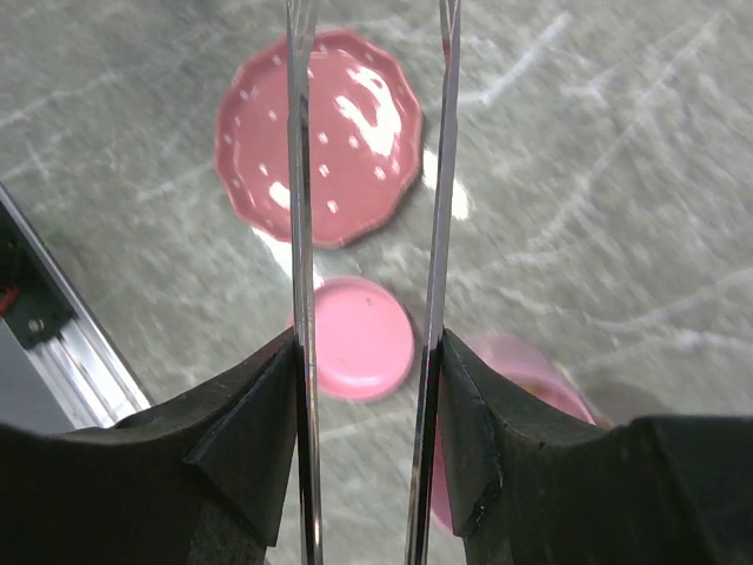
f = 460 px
- the pink dotted plate located at column 321, row 135 left/right from fingers: 0.06 meters to the left.
- the pink dotted plate located at column 321, row 135 forward offset from the jaw tips along the gripper's pointing direction: 0.29 meters.
